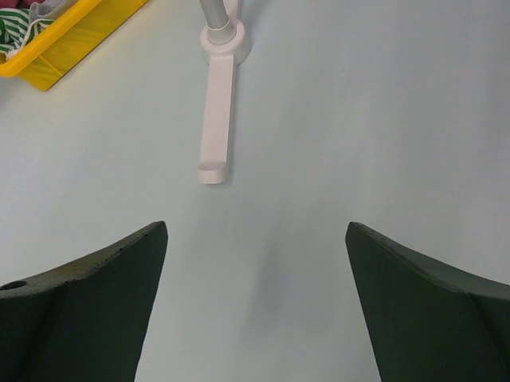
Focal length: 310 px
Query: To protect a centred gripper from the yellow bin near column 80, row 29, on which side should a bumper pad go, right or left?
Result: Left.
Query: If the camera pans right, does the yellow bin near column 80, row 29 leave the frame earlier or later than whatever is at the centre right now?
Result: Earlier.
